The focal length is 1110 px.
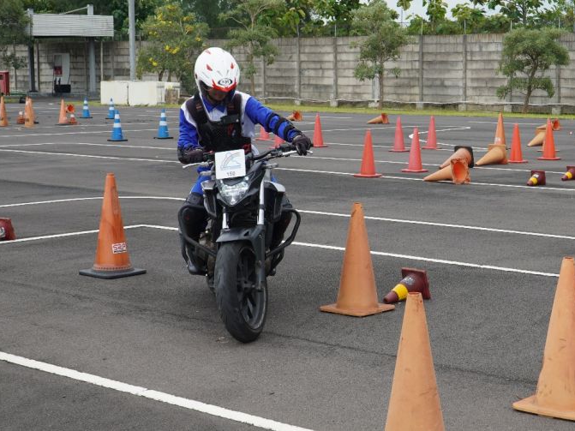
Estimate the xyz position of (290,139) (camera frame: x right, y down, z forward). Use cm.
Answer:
(2, -55, 795)

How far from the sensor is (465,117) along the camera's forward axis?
3672cm

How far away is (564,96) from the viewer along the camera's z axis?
39513mm

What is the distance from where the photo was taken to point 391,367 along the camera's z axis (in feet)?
21.9

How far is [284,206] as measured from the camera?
8258mm

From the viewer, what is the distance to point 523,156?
21867mm

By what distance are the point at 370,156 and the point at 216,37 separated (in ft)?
145

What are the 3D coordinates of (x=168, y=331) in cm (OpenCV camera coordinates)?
(-82, 80, 764)

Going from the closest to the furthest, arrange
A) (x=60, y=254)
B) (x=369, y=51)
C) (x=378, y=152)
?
(x=60, y=254) → (x=378, y=152) → (x=369, y=51)

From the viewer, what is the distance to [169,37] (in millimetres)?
50872

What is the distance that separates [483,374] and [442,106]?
3725 cm

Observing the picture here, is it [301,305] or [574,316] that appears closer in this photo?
[574,316]

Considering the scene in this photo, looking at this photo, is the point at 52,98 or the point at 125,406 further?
the point at 52,98

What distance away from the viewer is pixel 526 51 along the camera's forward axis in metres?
38.2

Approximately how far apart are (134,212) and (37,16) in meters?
44.9

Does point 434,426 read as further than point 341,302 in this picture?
No

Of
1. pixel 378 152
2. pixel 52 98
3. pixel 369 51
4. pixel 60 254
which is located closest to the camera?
pixel 60 254

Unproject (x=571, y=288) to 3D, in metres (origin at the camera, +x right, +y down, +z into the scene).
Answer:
(1.48, 0.38, 5.77)

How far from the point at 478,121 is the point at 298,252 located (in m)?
24.5

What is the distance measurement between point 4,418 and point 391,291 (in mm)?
3584

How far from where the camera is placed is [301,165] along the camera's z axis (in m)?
20.0

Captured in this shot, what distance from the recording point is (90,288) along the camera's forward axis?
912cm

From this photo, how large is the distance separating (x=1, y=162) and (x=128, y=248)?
36.2 ft
